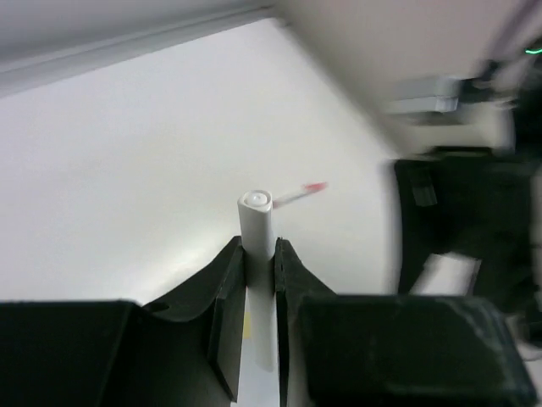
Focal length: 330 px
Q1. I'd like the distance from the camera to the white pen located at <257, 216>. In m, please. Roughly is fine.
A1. 0.11 metres

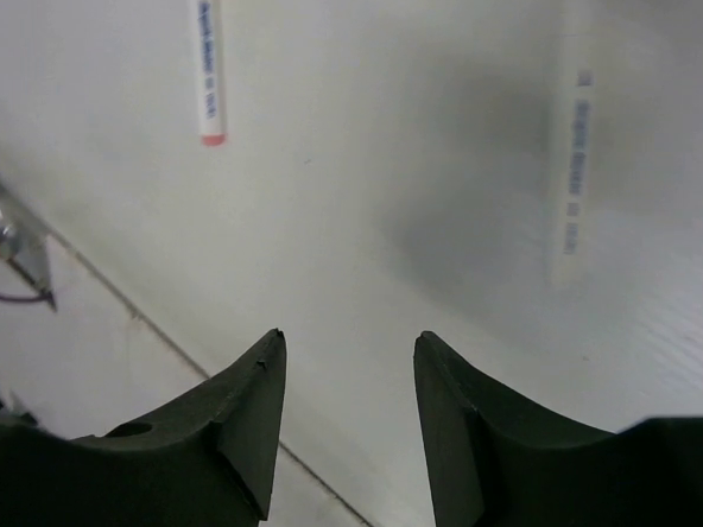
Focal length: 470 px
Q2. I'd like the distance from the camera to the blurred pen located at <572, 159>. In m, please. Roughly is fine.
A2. 0.17 metres

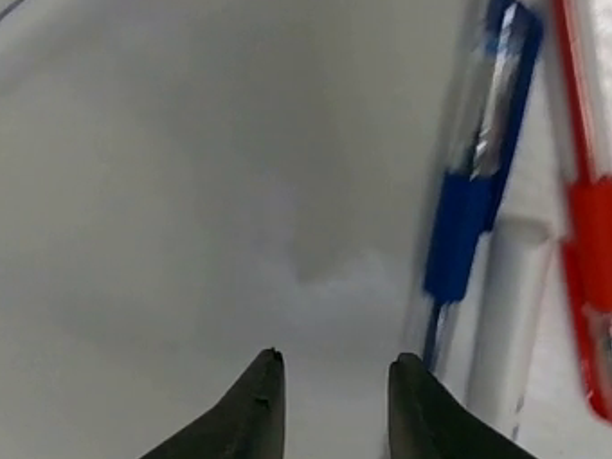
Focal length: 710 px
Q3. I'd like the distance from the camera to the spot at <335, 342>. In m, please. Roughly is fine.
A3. 0.17 metres

